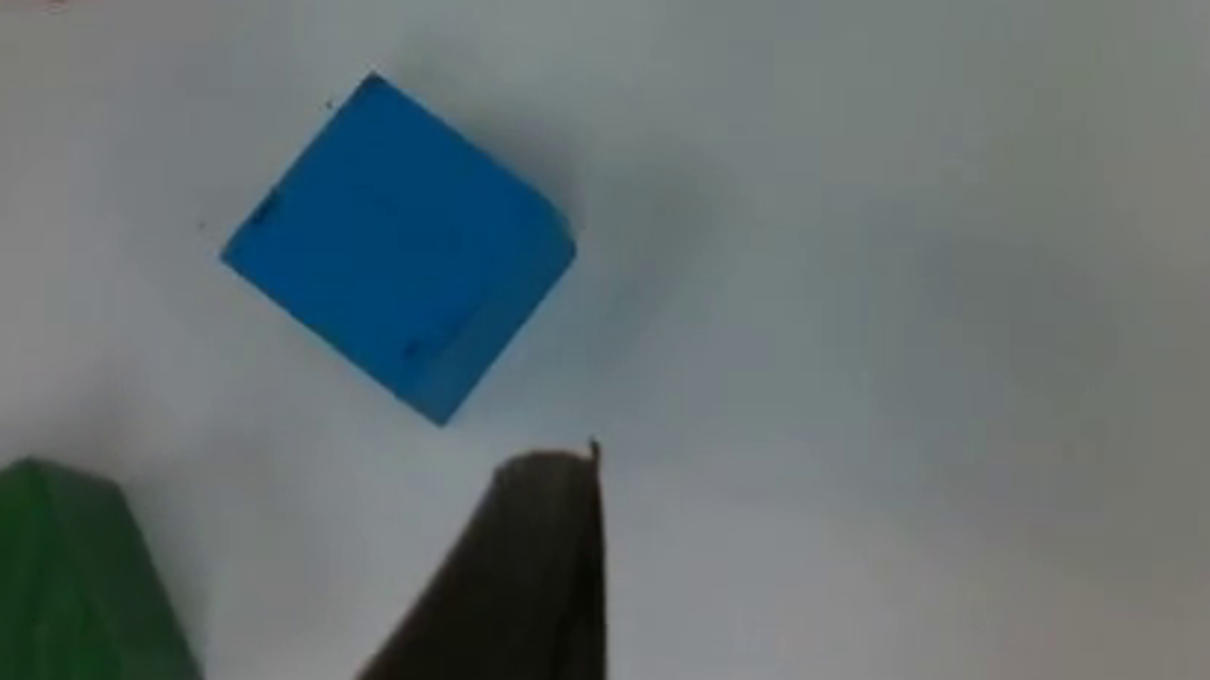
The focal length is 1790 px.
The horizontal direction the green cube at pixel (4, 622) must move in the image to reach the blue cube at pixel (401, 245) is right.
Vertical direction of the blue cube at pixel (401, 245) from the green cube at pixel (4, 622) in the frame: up
